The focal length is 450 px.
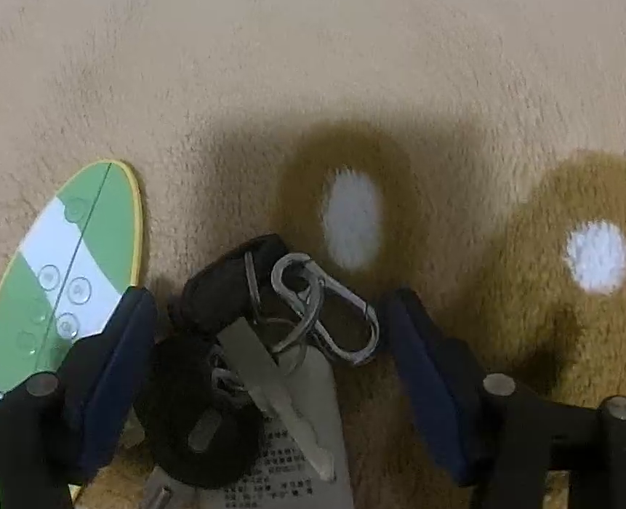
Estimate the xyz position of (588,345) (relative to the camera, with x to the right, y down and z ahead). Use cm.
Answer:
(8.2, 3.0, 11.4)

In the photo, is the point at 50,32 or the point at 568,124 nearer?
the point at 568,124

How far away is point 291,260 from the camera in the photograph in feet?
0.397

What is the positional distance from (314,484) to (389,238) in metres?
0.071

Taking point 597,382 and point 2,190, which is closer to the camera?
point 597,382

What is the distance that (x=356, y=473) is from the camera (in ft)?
0.376

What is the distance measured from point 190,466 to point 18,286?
0.269ft

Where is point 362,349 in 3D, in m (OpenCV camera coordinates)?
(0.013, 0.026, 0.119)

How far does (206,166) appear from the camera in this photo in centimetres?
14.0

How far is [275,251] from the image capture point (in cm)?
12.5

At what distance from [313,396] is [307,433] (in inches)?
0.40

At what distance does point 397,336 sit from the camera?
106mm

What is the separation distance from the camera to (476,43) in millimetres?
145

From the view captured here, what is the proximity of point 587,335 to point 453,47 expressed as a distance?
0.108 m

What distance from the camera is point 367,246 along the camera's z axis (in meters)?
0.129

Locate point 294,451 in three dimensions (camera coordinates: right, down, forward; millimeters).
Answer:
(-4, 51, 108)

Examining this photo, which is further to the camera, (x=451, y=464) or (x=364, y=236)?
(x=364, y=236)

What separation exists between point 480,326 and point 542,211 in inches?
1.60

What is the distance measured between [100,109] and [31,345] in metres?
0.091

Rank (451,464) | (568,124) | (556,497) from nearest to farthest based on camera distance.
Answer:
(451,464), (556,497), (568,124)

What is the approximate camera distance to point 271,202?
13.5 cm

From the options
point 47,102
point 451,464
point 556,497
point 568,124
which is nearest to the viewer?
point 451,464

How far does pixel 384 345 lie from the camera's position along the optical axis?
0.399ft
